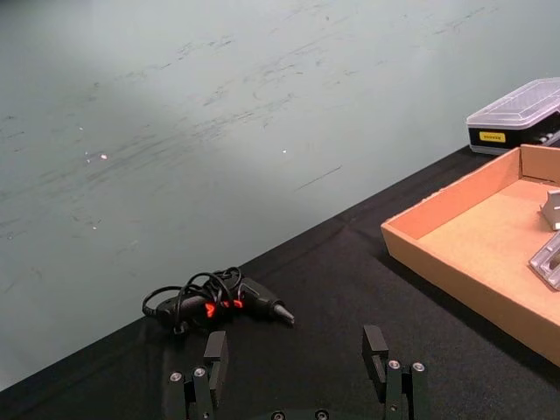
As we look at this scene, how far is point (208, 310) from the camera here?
1.159 feet

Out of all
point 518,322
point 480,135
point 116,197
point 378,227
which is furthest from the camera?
point 116,197

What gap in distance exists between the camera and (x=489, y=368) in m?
0.23

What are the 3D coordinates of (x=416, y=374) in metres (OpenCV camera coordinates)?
(0.057, 0.071, 0.143)

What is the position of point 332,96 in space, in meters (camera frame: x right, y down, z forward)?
(0.108, -0.228, 0.725)

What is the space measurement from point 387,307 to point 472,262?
0.292 feet

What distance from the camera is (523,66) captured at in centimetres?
85.6

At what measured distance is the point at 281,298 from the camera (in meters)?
0.37

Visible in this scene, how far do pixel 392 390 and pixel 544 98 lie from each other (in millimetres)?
492

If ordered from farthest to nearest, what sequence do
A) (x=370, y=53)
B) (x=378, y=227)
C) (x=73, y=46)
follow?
(x=370, y=53) → (x=73, y=46) → (x=378, y=227)

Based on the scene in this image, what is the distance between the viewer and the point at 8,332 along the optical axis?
2.194ft

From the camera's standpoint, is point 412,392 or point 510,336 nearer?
point 412,392

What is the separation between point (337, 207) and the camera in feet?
2.67

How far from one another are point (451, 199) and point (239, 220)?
0.47 metres

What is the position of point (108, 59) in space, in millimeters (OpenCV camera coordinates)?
(-296, -247, 583)

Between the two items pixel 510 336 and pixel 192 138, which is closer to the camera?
pixel 510 336

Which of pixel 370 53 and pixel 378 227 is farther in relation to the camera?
pixel 370 53

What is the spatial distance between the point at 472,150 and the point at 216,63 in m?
0.46

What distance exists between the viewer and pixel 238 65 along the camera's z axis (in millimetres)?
650

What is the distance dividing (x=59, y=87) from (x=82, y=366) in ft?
1.47

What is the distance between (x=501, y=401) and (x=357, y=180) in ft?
2.05

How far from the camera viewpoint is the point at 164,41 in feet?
1.97

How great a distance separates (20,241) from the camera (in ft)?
2.05
